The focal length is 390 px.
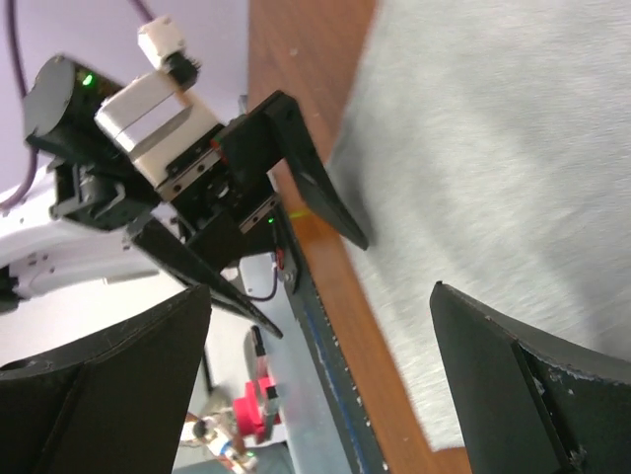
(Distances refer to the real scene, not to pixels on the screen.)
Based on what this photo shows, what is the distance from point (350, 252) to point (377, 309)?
0.063 meters

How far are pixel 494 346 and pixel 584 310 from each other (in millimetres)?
85

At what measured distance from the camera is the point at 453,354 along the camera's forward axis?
0.124m

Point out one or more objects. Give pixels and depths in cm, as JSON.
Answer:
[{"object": "cloth", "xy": [493, 148], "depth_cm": 18.0}]

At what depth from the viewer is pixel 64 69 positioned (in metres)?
0.240

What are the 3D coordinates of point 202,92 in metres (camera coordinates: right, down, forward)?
(-0.217, -0.271, 0.693)

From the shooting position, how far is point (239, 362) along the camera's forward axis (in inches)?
93.60

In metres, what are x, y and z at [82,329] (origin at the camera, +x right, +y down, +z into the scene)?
(-1.244, 0.444, 1.980)

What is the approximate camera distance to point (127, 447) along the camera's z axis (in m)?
0.086

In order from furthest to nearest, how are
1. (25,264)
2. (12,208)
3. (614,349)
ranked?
(25,264), (12,208), (614,349)

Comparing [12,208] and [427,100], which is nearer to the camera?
[427,100]

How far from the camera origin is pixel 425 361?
0.259m

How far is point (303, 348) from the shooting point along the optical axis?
59.2 centimetres

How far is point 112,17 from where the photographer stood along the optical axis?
550 mm

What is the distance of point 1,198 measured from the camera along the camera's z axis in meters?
0.356

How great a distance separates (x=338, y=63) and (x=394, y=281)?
0.604 ft

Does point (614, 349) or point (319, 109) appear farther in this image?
point (319, 109)

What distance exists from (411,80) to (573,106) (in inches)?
4.17
